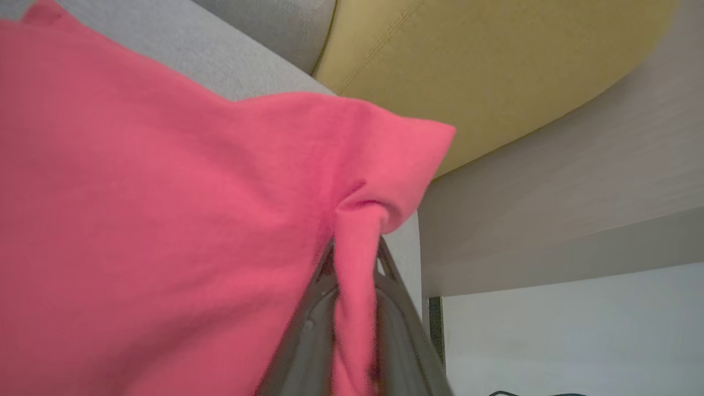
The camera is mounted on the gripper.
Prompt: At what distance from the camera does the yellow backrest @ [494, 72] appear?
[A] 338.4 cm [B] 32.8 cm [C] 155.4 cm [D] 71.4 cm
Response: B

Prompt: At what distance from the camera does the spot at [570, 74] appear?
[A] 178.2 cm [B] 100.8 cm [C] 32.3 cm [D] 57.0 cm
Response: C

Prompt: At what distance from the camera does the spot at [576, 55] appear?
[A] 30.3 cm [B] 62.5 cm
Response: A

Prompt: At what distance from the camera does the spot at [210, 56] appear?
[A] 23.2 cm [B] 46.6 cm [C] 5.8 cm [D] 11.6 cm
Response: A

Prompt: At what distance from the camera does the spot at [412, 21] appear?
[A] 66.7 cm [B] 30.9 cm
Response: B

